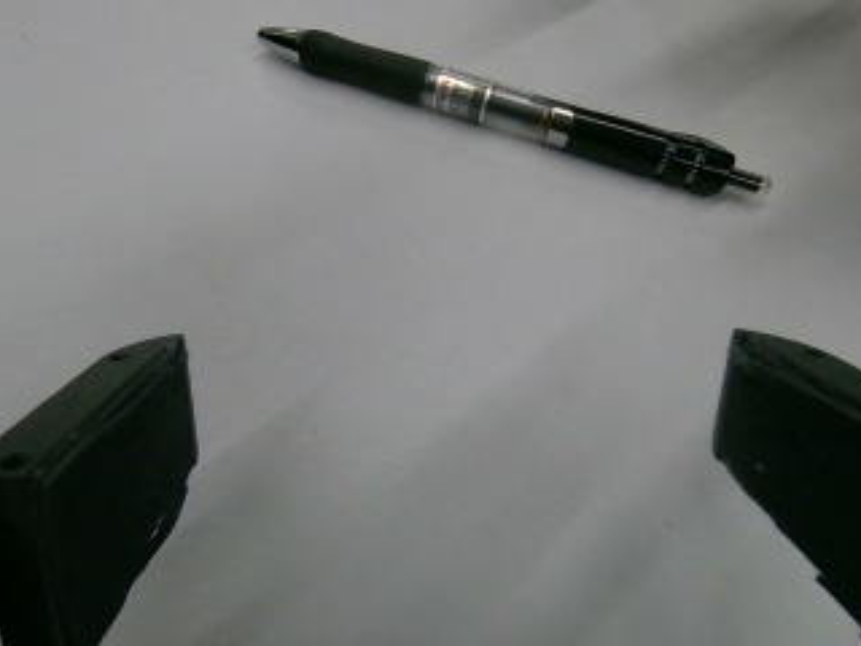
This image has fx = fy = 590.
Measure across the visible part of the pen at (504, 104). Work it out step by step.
Actual size ~ 15.2 cm
Endpoints: (262, 29), (768, 187)
Size in pixels = sqrt((768 - 262)**2 + (187 - 29)**2) = 530 px
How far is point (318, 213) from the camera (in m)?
0.151
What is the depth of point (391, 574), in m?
0.109
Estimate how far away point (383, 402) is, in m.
0.126
